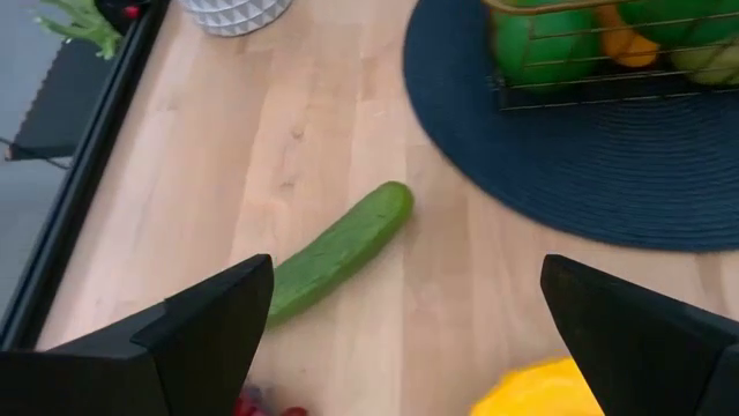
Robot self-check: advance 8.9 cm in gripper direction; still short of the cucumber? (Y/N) Y
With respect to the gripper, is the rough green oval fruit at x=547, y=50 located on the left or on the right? right
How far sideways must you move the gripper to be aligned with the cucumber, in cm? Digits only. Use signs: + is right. -2.5
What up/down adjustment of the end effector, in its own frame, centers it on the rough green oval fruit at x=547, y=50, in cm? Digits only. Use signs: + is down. -7.1
